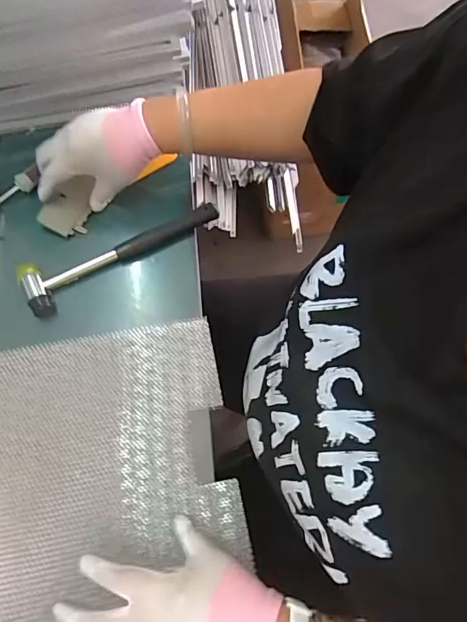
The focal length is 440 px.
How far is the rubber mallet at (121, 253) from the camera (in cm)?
52.4
